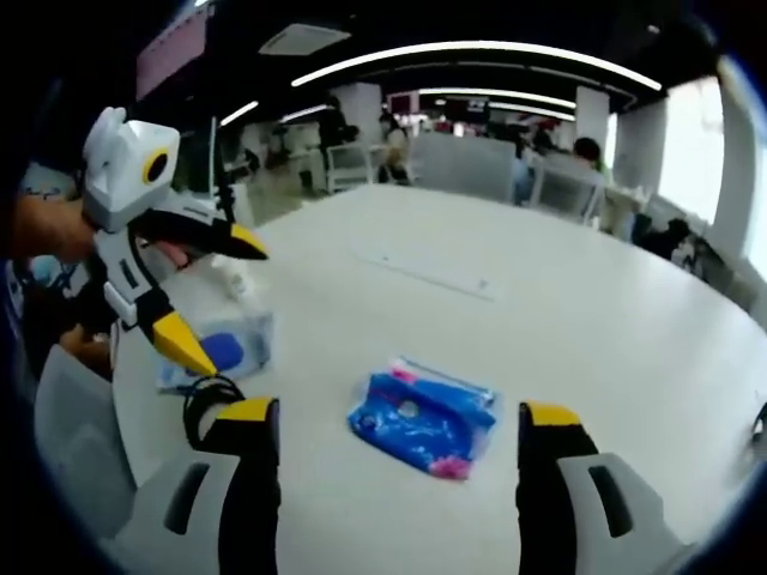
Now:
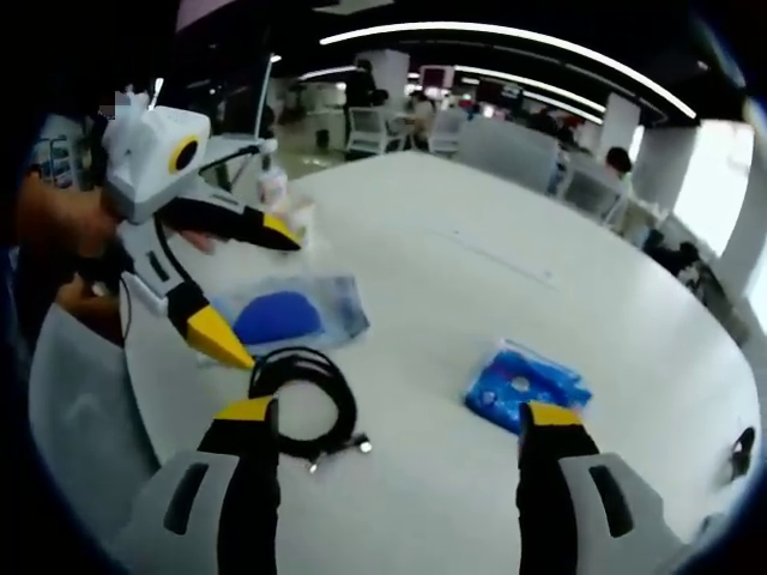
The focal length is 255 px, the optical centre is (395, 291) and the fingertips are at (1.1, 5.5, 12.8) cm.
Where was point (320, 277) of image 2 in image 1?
[250, 317]
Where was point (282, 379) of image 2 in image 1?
[207, 403]
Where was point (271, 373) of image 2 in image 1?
[200, 398]
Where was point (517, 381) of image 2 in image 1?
[404, 406]
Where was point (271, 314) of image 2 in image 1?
[210, 350]
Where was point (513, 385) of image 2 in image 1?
[400, 410]
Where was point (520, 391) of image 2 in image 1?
[407, 417]
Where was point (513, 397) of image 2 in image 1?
[401, 423]
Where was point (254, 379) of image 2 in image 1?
[187, 404]
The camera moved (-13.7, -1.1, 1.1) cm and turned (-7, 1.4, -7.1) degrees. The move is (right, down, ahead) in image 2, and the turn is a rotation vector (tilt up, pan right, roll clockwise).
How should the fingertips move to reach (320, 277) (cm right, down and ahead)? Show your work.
Same point in image 1: (250, 317)
Lens distortion: too large to triangulate
Depth by eye ≈ 34.6 cm
Right of the camera ≈ -10.4 cm
Down from the camera ≈ -2.0 cm
Offset = (right, down, depth) - fingertips = (-10.4, -2.0, 34.6) - (1.1, 5.5, 12.8) = (-11.5, -7.5, 21.8) cm
If I closed now, would that point be between the fingertips? no
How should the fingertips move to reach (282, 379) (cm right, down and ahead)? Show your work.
Same point in image 1: (207, 403)
Lens distortion: too large to triangulate
Depth by eye ≈ 22.8 cm
Right of the camera ≈ -11.4 cm
Down from the camera ≈ 8.8 cm
Offset = (right, down, depth) - fingertips = (-11.4, 8.8, 22.8) - (1.1, 5.5, 12.8) = (-12.5, 3.3, 10.0) cm
If I closed now, would that point be between the fingertips? no
